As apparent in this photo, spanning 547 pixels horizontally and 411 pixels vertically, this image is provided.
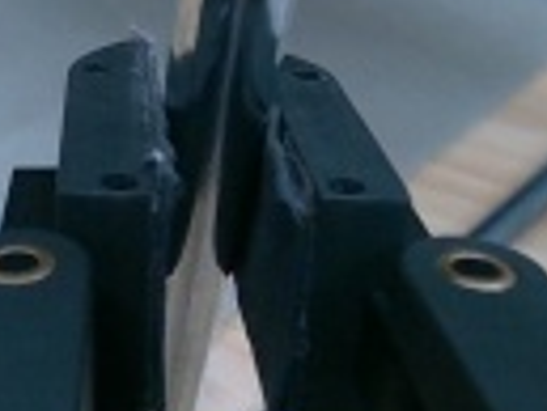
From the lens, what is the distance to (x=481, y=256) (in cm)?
7.7

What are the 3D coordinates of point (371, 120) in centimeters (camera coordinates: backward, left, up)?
(-26.6, -2.6, 2.4)

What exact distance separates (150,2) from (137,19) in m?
0.011

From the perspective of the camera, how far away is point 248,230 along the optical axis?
9.5cm

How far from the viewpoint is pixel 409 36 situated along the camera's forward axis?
11.67 inches

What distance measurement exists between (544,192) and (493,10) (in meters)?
0.081

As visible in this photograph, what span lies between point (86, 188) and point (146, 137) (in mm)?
10

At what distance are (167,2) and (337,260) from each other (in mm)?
222

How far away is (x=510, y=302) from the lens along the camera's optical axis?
0.071 m

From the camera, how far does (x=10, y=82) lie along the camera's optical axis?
0.250 meters

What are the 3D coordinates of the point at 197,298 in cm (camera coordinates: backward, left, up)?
(-9.8, 0.8, -1.0)

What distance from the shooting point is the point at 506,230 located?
0.806 ft

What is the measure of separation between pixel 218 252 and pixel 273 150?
1.4 cm

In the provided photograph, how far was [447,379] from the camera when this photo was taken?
2.62 inches

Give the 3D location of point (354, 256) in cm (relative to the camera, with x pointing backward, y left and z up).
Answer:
(-7.9, -0.6, -0.4)

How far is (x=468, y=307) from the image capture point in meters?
0.070

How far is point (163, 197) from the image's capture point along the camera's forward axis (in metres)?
0.082
